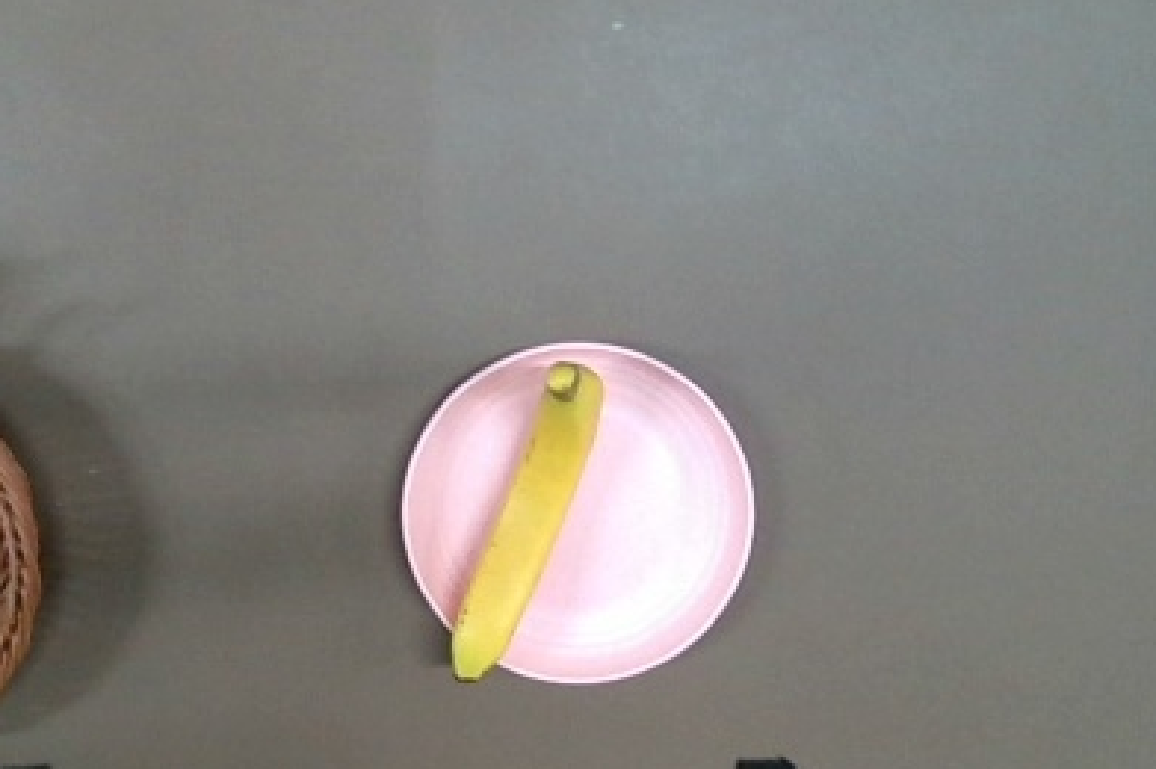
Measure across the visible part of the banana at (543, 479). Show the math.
True size ≈ 18.6 cm
Edges: (470, 679), (585, 368)
Apparent size = √((585 - 470)² + (679 - 368)²) = 332 px
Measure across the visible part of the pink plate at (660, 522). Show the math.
True size ≈ 19.5 cm
Edges: (403, 513), (752, 513)
Apparent size = 752 - 403 = 349 px
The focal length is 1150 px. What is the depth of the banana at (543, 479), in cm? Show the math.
Distance = focal length × true size / apparent size = 1150 × 18.6 / 332 = 64.4 cm
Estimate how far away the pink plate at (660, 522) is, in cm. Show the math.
Distance = focal length × true size / apparent size = 1150 × 19.5 / 349 = 64.3 cm
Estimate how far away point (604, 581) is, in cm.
65.7
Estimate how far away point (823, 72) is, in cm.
62.3
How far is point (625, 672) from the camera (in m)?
0.651
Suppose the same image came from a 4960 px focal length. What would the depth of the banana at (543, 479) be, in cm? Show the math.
Distance = focal length × true size / apparent size = 4960 × 18.6 / 332 = 277.9 cm
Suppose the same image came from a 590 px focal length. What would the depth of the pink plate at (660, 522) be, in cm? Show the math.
Distance = focal length × true size / apparent size = 590 × 19.5 / 349 = 33.0 cm
